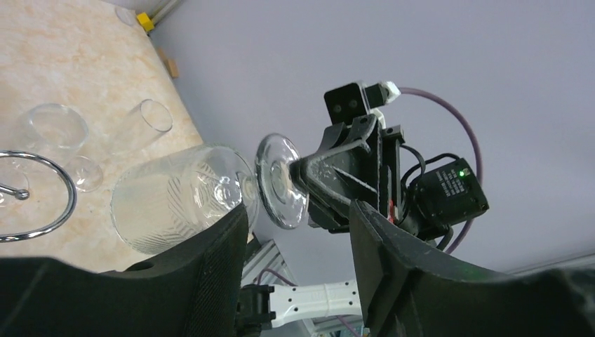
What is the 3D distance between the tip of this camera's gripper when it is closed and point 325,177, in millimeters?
60

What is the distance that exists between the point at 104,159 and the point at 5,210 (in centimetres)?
17.4

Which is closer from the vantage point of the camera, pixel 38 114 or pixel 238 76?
pixel 38 114

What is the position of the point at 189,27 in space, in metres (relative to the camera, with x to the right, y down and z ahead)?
(-0.321, -0.400, 0.852)

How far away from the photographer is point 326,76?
0.76 m

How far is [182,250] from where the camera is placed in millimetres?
86

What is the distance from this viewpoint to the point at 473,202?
287mm

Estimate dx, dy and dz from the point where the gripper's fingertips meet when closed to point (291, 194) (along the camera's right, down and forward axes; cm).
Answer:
(-0.7, -0.4, 3.3)

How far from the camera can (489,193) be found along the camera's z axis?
0.68 m

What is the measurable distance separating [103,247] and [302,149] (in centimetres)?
49.3

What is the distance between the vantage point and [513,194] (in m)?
0.66

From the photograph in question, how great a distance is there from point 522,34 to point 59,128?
2.597 feet

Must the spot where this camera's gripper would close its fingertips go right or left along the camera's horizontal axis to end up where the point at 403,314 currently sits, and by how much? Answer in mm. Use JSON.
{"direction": "right", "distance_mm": 23}

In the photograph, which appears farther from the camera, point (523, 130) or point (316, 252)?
point (316, 252)

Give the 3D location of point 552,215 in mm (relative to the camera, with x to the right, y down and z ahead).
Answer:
(538, 100, 644)

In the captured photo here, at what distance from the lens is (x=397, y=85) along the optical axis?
2.295 ft

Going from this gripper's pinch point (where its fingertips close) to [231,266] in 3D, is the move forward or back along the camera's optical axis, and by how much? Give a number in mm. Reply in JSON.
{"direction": "back", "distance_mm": 47}

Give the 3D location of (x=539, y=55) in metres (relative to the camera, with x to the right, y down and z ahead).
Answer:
(0.470, -0.223, 0.593)

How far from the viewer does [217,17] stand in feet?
2.68

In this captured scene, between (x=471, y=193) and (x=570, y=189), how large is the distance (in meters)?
0.52

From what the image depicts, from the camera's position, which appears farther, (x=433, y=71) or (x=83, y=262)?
(x=433, y=71)

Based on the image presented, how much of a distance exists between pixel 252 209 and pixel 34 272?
0.519 ft

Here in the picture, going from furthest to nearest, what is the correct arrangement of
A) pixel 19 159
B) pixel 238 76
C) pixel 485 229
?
pixel 238 76, pixel 485 229, pixel 19 159

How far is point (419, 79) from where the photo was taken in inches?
26.80

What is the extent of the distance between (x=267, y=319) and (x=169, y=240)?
0.42 meters

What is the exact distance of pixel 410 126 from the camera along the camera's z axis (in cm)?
70.6

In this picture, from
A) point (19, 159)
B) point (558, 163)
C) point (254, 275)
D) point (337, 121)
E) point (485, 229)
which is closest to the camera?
point (337, 121)
